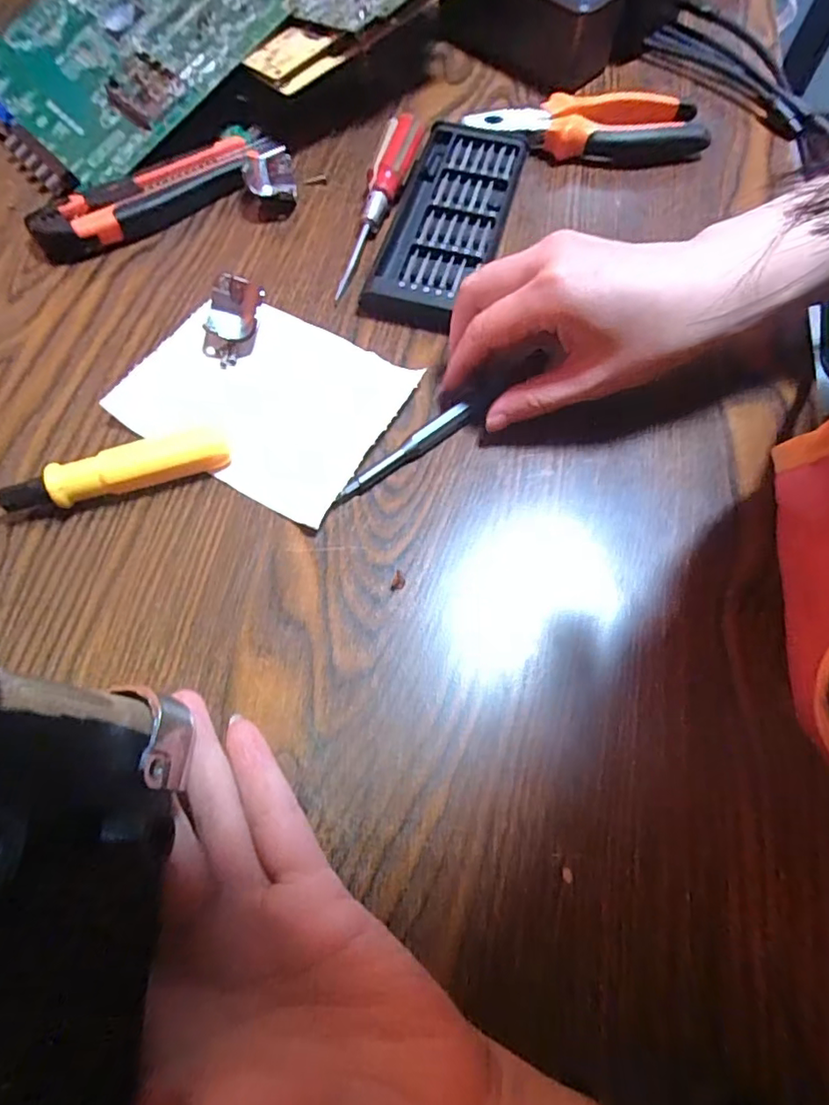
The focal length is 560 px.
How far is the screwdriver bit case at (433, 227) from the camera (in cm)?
34.3
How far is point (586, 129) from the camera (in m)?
0.37
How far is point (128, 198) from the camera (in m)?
0.33
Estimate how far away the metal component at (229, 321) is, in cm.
30.4
